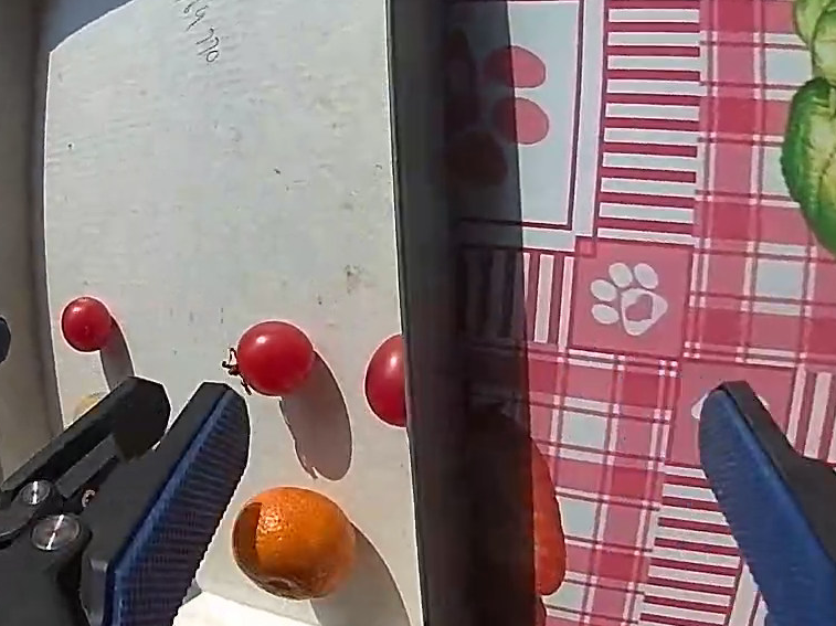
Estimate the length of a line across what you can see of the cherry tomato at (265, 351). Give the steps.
Physical size: about 2.2 cm
Edges: (244, 334), (302, 382)
Size in the image = sqrt((302 - 244)^2 + (382 - 334)^2) = 75 px
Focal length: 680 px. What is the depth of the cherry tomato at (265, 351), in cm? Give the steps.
Depth = focal length * physical size / size in the image = 680 * 2.2 / 75 = 19.9 cm
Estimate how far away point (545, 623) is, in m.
0.175
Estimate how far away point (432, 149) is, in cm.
17.2
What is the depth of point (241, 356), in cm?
18.7
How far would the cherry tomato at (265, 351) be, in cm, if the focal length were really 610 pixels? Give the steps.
Depth = focal length * physical size / size in the image = 610 * 2.2 / 75 = 17.9 cm
